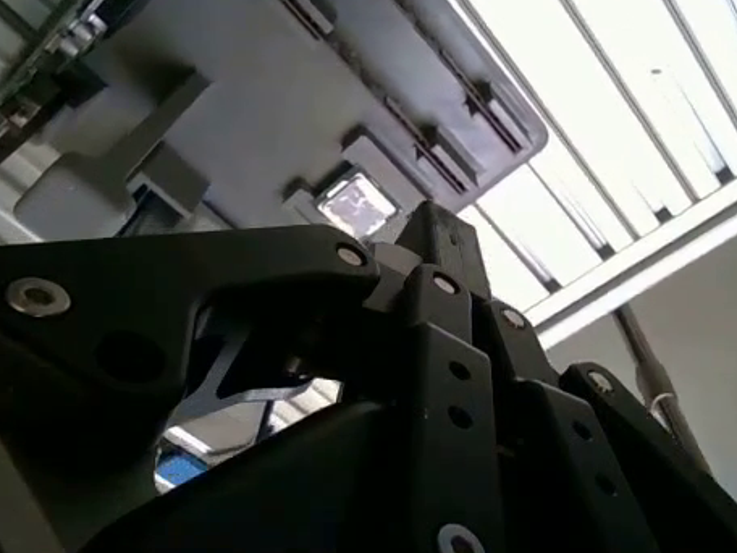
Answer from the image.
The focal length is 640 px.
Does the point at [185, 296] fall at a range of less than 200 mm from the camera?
yes
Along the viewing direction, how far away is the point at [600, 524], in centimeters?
7.2
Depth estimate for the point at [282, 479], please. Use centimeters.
7.1
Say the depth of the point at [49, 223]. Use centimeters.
22.2
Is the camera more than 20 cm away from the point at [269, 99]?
yes
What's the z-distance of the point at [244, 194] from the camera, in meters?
0.366
